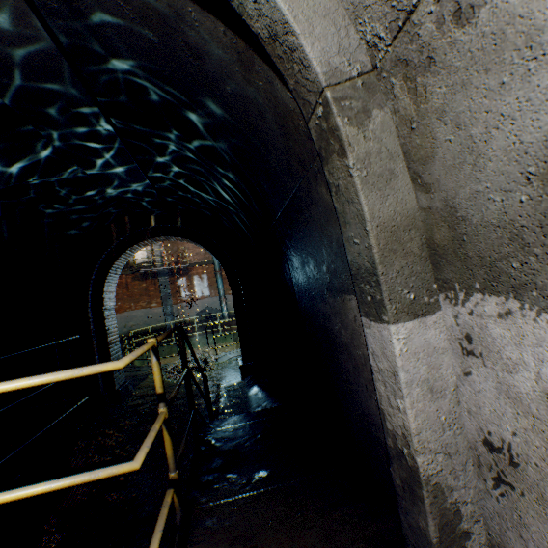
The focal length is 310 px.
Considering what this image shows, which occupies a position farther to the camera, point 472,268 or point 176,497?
point 176,497

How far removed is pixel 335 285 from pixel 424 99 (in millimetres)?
1421

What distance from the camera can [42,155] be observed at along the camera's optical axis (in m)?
4.30

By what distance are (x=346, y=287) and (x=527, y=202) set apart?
1328 millimetres

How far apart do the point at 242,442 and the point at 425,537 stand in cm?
215

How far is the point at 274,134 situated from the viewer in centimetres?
241

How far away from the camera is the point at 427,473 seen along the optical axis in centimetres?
115

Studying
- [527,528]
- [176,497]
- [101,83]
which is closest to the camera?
[527,528]

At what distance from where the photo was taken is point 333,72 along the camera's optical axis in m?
1.20

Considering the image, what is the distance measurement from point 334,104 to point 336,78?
4.1 inches

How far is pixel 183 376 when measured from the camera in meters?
3.09

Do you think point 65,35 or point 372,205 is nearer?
point 372,205

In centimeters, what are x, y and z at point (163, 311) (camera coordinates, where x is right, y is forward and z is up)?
(-773, 2145, -261)

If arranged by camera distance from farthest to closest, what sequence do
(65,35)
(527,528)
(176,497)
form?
(65,35), (176,497), (527,528)

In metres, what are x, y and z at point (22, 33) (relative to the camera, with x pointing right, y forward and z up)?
(-1.96, 2.45, 1.88)

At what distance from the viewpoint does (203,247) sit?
828 cm

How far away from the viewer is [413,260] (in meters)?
1.20

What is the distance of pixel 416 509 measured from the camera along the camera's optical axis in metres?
1.23

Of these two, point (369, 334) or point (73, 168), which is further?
point (73, 168)

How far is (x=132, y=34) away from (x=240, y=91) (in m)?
1.02

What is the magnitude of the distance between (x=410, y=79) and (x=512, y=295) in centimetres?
78

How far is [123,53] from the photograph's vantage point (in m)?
2.75

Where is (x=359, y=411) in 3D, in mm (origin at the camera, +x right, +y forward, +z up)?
(636, 2281, -1027)
